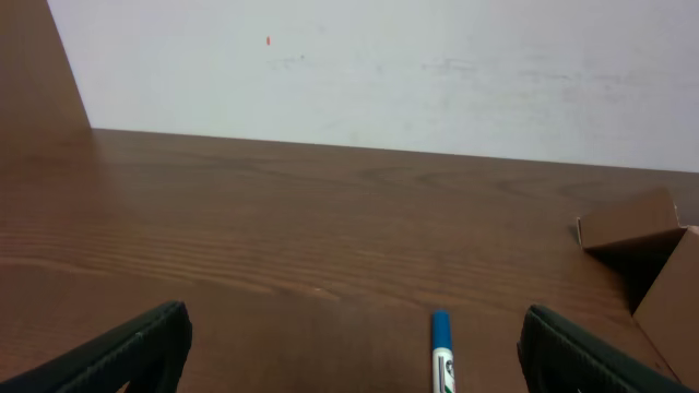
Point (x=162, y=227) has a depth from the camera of 41.1 cm.
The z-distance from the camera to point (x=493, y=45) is 52.1 cm.
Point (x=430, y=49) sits 53.3 cm from the camera.
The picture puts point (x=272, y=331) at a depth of 29.3 cm.
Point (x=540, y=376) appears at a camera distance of 8.4 cm.
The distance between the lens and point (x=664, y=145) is 56.3 cm.
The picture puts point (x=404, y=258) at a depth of 37.8 cm.
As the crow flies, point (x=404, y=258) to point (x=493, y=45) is 35.7 cm.
